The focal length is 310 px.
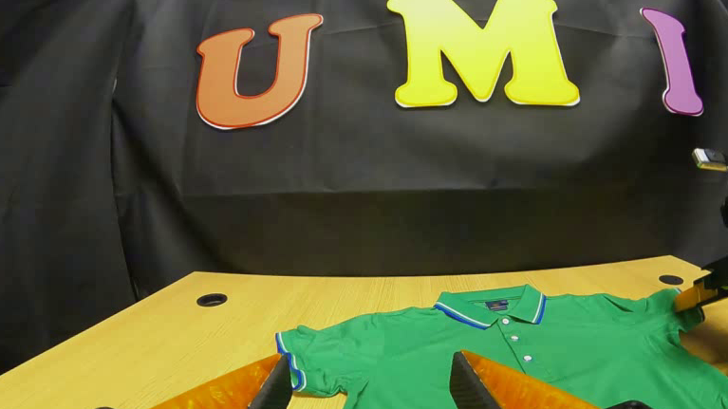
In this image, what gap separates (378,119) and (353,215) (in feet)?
0.662

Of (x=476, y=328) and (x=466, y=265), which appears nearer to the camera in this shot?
(x=476, y=328)

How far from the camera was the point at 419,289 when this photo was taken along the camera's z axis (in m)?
0.499

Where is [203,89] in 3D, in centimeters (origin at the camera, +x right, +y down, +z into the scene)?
(-35.6, -29.0, 56.1)

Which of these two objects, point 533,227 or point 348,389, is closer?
point 348,389

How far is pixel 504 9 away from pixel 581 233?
0.520m

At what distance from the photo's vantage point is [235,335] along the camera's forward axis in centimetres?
35.9

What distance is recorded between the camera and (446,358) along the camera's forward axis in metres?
0.289

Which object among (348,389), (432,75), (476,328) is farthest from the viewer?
(432,75)

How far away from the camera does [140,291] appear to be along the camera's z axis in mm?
647

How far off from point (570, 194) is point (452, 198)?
23.0 centimetres

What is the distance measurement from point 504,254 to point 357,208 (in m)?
0.291

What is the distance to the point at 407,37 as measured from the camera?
0.481 meters

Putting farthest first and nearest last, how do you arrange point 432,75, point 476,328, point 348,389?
point 432,75
point 476,328
point 348,389

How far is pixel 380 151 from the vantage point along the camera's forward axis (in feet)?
1.714

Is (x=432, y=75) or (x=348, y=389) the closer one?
(x=348, y=389)

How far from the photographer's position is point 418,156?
20.13 inches

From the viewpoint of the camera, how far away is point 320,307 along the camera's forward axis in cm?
45.2

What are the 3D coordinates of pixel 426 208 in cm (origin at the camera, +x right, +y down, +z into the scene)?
(11.0, 0.7, 52.5)

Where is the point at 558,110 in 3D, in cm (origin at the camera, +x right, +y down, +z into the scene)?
(34.5, -19.8, 44.2)

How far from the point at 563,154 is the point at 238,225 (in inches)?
25.45

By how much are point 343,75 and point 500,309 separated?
1.689 feet

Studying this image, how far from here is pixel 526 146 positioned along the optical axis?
0.466m
